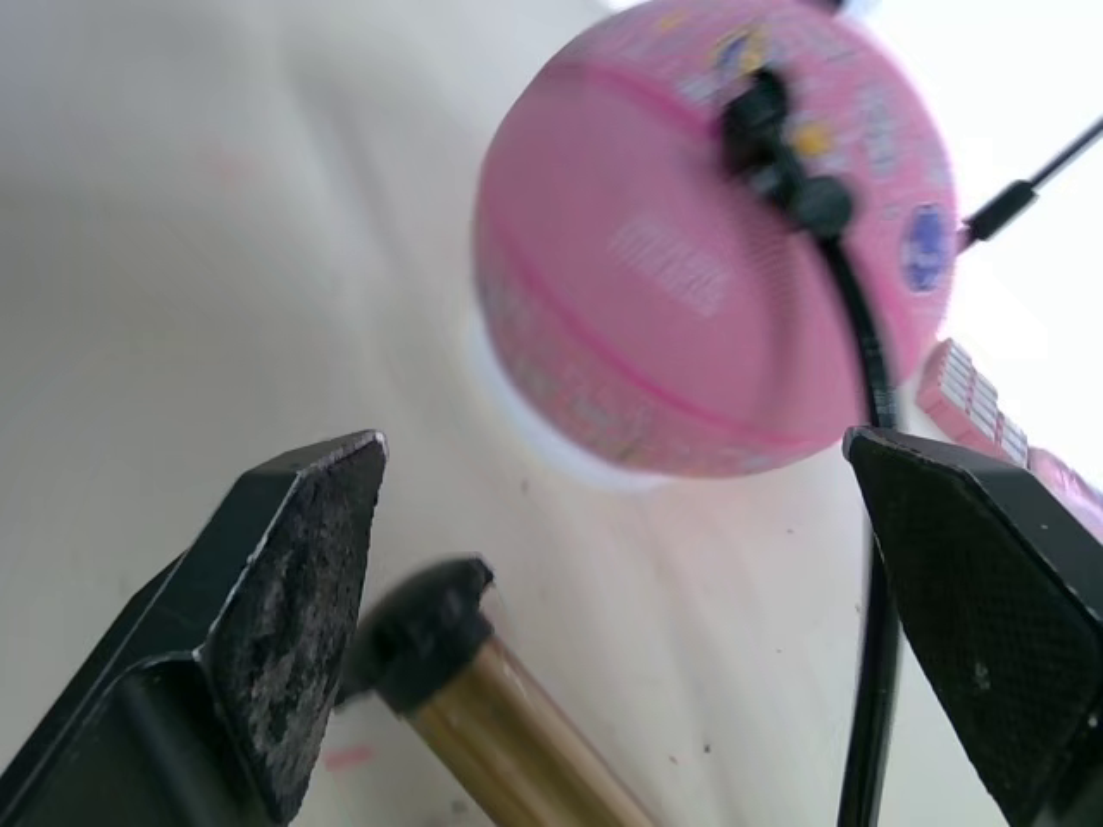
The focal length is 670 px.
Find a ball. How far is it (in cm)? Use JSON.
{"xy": [679, 305], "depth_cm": 18.8}
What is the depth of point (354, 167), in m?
0.296
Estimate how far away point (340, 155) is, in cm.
29.5
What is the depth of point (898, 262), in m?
0.193
